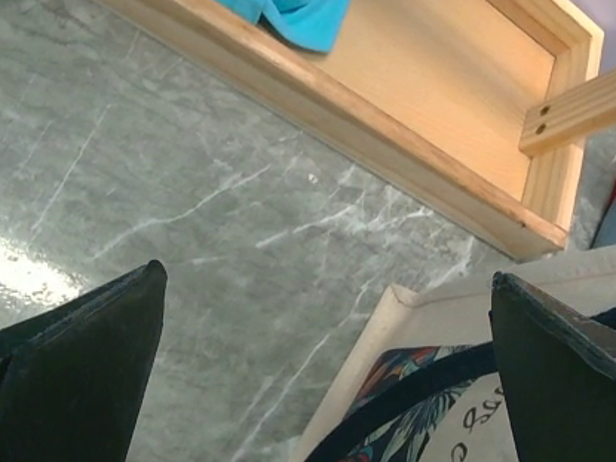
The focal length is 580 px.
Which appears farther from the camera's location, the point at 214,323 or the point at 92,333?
the point at 214,323

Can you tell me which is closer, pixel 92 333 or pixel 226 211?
pixel 92 333

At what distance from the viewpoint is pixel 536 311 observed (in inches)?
4.37

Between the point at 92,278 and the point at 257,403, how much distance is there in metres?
0.126

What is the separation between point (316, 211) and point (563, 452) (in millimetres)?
325

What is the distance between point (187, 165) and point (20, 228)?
0.104 m

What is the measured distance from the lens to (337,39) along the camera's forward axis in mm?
443

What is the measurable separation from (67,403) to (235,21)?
0.296 meters

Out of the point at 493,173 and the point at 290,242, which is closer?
the point at 290,242

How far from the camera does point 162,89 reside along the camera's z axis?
1.253ft

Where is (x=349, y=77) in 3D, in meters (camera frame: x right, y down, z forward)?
(0.032, -0.117, 0.442)

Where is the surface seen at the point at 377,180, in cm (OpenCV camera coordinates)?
(5.4, -3.9, 44.4)

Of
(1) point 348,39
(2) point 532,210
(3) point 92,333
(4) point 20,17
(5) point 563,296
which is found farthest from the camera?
(2) point 532,210

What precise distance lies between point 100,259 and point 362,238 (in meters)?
0.181

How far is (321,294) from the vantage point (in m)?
0.406

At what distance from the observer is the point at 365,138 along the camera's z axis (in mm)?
404

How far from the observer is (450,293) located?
1.226 feet

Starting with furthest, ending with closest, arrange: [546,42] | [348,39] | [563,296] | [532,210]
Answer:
1. [546,42]
2. [532,210]
3. [348,39]
4. [563,296]

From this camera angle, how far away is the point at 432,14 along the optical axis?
494 millimetres

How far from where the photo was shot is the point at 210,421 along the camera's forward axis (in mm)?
358

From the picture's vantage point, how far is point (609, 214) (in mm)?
539

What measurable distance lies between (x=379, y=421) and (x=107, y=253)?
19.4 cm

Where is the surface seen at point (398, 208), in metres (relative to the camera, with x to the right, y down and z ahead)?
(0.071, -0.017, 0.448)
